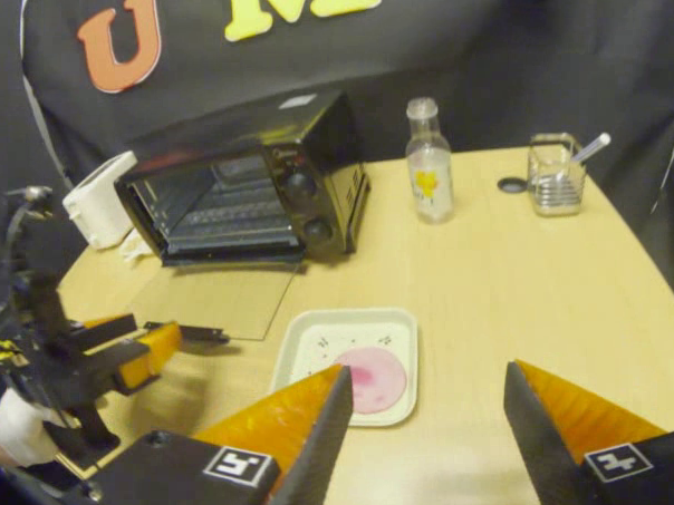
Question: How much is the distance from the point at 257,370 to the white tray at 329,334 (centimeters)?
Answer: 9

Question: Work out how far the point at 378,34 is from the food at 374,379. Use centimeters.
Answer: 68

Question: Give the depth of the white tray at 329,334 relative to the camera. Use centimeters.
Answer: 37

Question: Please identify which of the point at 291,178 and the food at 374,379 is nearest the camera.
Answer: food at 374,379

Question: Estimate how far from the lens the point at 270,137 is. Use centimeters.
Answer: 38

